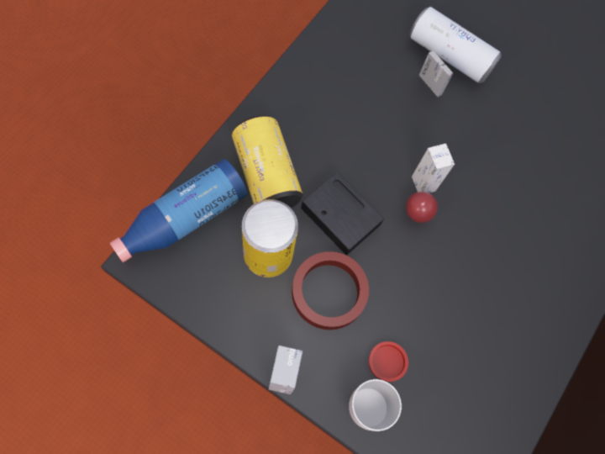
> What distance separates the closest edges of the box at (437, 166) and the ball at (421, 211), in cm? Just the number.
0.5
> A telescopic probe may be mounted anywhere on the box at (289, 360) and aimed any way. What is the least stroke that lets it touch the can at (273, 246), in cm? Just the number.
10.4
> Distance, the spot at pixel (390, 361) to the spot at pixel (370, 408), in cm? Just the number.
6.5
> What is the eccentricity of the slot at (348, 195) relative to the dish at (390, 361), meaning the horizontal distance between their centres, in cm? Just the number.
22.6
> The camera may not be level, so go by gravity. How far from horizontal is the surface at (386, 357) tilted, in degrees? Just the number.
0
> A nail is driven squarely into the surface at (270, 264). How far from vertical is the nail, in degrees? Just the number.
90
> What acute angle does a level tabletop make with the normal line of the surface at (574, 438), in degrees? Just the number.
0
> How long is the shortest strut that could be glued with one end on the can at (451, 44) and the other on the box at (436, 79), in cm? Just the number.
2.8
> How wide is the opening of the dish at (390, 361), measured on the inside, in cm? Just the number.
4.2
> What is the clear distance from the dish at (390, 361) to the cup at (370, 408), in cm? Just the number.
1.2
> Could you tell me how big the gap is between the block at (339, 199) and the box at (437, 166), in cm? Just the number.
7.4
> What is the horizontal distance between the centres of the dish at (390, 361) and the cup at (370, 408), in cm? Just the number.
6.3
